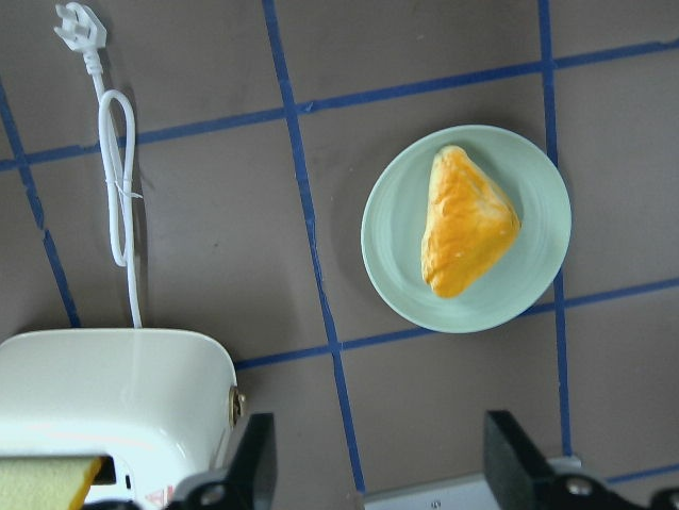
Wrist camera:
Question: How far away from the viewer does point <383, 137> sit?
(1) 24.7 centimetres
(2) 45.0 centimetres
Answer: 2

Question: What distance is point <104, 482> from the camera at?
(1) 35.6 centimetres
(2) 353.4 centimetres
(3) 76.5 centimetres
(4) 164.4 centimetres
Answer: 1

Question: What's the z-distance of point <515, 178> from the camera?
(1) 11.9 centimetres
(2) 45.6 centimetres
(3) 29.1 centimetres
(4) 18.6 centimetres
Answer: 2

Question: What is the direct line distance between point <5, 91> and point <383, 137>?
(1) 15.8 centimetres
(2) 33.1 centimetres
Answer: 2

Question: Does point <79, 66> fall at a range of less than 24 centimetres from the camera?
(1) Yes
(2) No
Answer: 2

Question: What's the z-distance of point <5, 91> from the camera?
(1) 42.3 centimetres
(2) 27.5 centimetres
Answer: 1

